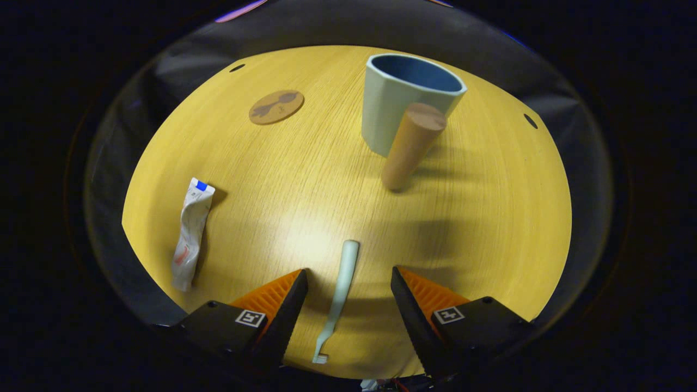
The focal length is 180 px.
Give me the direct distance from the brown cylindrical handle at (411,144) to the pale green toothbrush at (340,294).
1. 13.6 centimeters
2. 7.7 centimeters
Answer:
1. 13.6 centimeters
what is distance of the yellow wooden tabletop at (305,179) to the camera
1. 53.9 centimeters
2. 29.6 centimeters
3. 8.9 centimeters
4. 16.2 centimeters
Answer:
4. 16.2 centimeters
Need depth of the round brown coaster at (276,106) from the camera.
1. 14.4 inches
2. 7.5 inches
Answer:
2. 7.5 inches
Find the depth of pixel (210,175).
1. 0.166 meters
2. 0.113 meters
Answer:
1. 0.166 meters
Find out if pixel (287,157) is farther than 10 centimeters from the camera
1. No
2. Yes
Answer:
2. Yes
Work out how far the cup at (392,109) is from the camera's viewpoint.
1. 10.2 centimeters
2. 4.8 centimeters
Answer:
1. 10.2 centimeters
